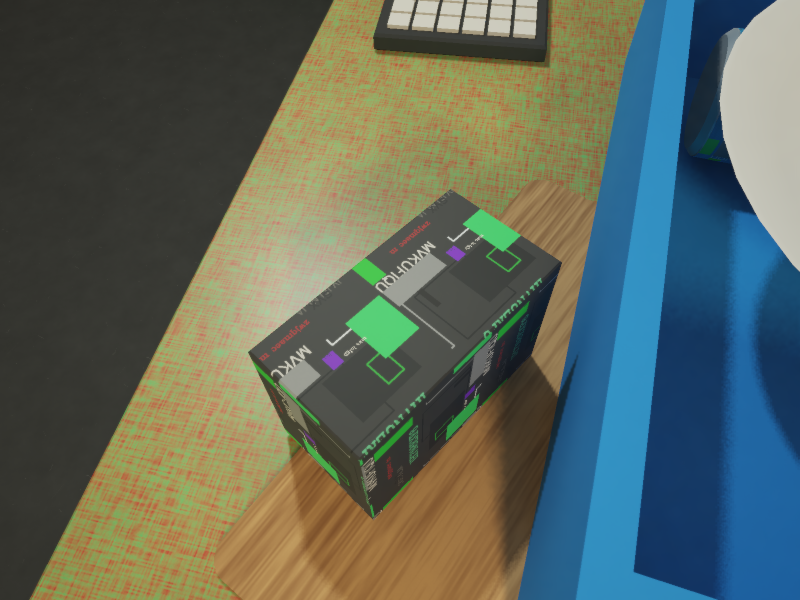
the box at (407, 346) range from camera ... 22.4cm.
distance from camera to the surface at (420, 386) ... 21.5cm.
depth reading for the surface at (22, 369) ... 107.4cm.
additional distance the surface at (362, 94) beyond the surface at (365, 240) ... 7.6cm.
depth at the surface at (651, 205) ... 20.8cm.
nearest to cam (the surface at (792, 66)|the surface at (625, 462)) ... The surface at (625, 462).
